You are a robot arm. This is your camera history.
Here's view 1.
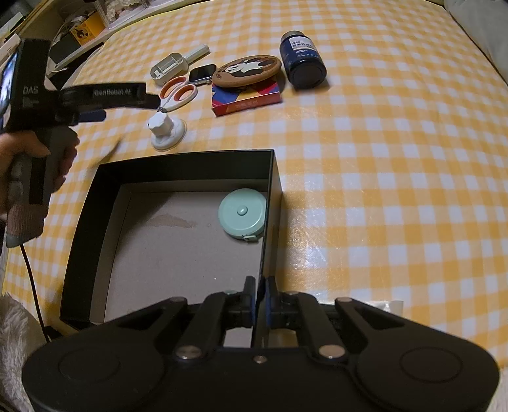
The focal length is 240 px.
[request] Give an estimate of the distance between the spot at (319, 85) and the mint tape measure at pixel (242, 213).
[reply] 20.5 cm
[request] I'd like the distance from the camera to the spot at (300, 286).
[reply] 20.6 cm
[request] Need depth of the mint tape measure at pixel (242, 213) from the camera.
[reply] 23.0 cm
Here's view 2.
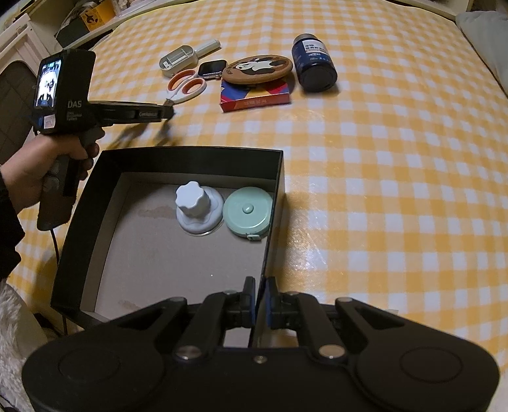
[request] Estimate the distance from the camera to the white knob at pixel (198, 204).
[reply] 22.0 cm
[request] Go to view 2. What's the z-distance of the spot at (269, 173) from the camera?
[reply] 21.1 cm
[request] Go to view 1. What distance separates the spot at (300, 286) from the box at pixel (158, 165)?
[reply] 17.9 cm
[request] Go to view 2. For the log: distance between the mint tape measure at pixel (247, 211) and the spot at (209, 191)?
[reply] 4.6 cm
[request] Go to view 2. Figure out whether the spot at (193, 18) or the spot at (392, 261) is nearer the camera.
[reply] the spot at (392, 261)
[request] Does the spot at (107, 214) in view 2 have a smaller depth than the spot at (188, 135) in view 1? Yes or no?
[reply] yes
